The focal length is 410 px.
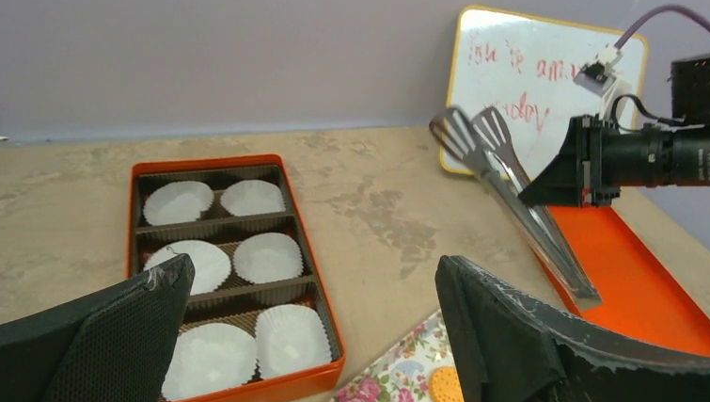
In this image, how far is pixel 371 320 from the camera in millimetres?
484

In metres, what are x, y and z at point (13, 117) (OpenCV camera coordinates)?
(-0.504, -0.123, 0.575)

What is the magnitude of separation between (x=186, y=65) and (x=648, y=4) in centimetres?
85.8

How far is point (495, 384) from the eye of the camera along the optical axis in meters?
0.107

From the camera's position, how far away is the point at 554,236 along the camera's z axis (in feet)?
1.465

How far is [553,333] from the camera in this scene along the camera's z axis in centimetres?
8.2

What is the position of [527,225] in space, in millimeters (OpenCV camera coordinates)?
(187, 27, 445)

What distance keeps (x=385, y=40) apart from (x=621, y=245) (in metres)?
0.517

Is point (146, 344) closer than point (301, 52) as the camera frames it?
Yes

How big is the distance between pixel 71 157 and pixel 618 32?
90.9cm

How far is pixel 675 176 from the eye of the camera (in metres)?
0.383

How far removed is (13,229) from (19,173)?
0.352ft

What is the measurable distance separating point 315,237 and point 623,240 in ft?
1.694

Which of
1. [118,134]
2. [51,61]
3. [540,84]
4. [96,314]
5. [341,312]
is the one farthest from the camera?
[540,84]

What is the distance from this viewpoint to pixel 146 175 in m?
0.522

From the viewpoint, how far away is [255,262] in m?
0.479

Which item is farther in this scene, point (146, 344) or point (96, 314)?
point (146, 344)

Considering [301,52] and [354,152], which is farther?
[354,152]

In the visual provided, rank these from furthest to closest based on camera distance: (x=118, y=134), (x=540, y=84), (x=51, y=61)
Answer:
(x=540, y=84) → (x=118, y=134) → (x=51, y=61)

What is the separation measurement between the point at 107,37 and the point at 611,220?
0.846 metres

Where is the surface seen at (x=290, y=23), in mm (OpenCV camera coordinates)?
(-100, -272, 610)

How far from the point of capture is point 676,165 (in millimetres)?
378

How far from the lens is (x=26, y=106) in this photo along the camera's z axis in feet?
1.874
